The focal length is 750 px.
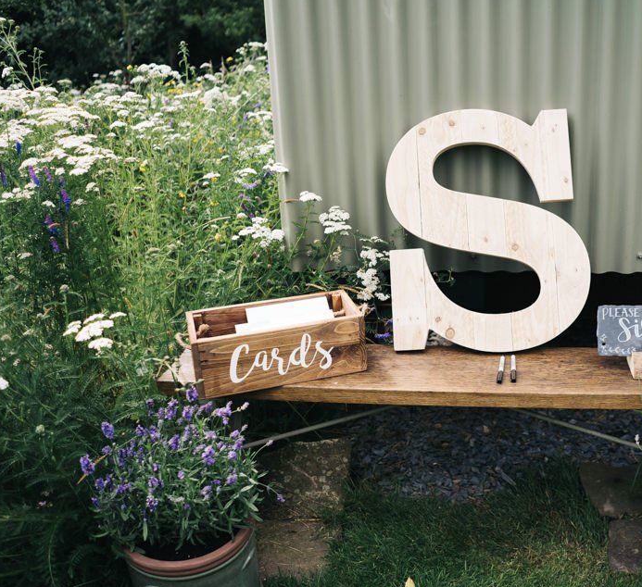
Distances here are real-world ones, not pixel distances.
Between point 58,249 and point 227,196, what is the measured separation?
1.37m

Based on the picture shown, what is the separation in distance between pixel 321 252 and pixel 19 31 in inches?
388

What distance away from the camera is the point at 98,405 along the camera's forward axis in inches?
115

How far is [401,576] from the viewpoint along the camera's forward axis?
3.06 meters

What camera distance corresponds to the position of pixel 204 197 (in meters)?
4.59

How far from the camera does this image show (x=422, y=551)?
3.16 meters

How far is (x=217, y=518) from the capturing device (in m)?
2.67

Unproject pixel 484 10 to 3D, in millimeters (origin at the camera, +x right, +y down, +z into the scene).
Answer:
(743, -1282, 3407)

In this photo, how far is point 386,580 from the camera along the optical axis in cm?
305

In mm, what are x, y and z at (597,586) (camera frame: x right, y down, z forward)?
(1076, 1142, 2938)

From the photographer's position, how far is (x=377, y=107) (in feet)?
11.9

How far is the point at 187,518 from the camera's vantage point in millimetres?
2629

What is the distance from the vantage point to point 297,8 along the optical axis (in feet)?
11.6

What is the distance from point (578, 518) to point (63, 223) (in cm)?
251

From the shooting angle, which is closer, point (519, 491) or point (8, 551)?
point (8, 551)

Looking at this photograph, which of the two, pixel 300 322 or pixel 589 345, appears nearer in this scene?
pixel 300 322

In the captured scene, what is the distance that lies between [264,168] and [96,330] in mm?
1509

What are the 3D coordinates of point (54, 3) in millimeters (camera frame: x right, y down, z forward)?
(-4183, -4554, 11785)

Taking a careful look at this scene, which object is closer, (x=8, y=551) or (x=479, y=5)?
(x=8, y=551)

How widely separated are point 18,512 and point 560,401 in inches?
79.5

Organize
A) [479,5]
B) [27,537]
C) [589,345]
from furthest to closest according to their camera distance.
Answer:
[589,345]
[479,5]
[27,537]

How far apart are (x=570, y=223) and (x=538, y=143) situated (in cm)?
46

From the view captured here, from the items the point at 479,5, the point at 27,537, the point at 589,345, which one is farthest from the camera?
the point at 589,345
